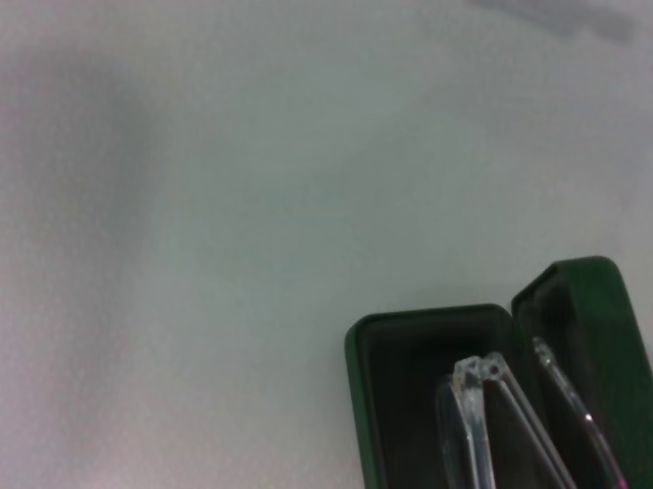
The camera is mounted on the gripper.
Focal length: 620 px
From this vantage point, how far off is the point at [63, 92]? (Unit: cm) About 26.2 centimetres.
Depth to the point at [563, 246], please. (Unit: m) About 0.282 metres.
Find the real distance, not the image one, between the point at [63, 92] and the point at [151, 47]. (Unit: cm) About 4.2 centimetres.
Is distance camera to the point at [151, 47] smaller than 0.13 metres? No.
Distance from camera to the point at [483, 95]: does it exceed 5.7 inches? Yes.
